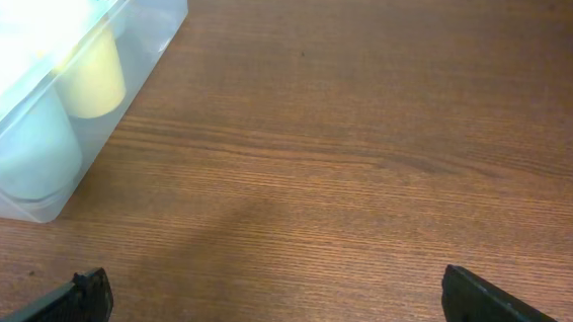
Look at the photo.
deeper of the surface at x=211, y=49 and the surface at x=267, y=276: the surface at x=211, y=49
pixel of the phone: not in the image
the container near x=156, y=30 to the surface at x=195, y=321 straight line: 10.4 in
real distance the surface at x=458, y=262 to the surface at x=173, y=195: 8.1 in
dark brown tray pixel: not in this picture
